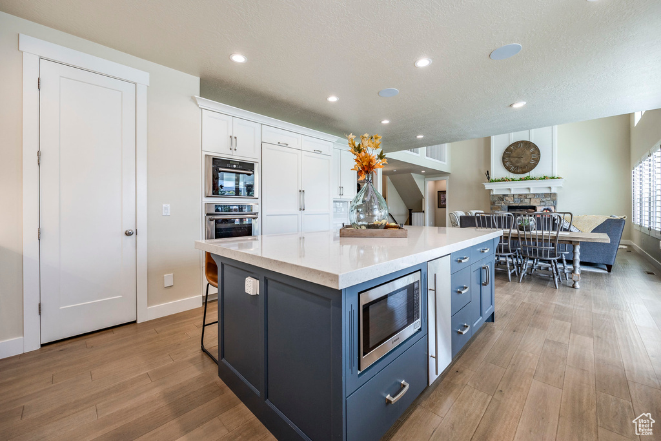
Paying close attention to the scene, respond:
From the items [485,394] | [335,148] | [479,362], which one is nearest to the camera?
[485,394]

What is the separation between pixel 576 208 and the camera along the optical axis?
7629 millimetres

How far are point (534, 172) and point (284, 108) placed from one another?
816 cm

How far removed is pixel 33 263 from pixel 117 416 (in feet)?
4.82

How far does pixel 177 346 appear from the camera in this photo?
1996 millimetres

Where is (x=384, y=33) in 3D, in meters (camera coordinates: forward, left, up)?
(2.06, -0.42, 1.45)

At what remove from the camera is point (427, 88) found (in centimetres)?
297

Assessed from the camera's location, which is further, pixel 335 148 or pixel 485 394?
pixel 335 148

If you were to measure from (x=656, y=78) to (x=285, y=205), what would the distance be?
13.8ft

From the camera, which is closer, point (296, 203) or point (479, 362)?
point (479, 362)

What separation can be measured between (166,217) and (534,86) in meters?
4.13

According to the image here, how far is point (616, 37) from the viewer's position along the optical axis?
82.4 inches

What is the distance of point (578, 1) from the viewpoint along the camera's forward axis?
5.72 ft

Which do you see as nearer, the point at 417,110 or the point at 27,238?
the point at 27,238

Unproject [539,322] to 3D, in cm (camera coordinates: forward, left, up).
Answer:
(238, -189, -92)

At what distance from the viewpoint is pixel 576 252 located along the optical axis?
346 cm

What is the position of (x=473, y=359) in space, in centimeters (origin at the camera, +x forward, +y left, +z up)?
(180, -97, -94)

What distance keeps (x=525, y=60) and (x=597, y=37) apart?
463 millimetres

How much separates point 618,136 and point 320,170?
27.8ft

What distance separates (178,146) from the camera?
2.65 m

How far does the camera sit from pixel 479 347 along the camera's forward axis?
1953mm

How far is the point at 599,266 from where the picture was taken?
14.9ft

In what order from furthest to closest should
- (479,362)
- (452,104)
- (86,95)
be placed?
(452,104) → (86,95) → (479,362)
